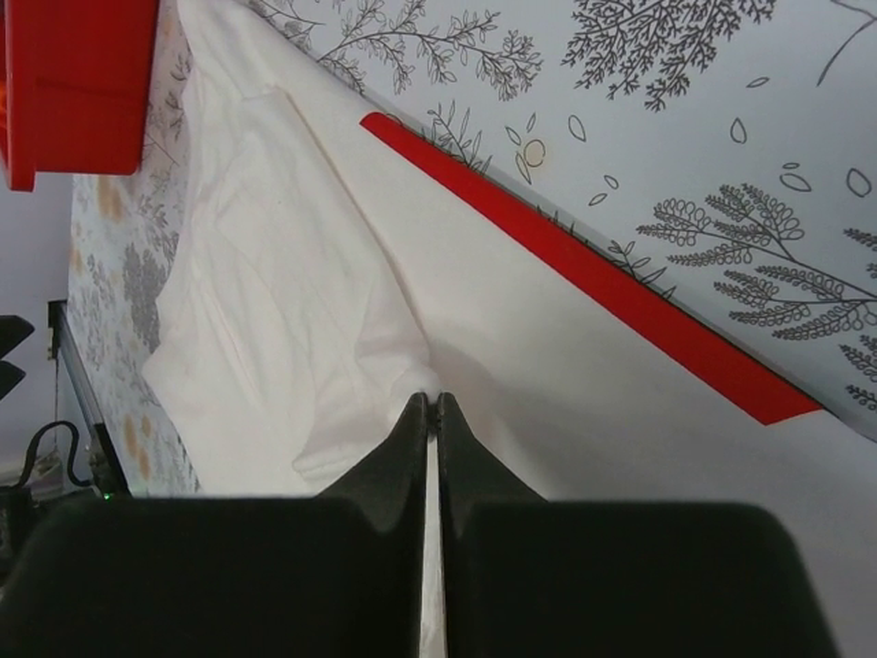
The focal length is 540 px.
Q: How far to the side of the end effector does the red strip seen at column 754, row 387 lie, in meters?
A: My estimate is 0.066 m to the right.
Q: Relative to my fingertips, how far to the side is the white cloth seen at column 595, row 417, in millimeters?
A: For the white cloth seen at column 595, row 417: 41 mm to the right.
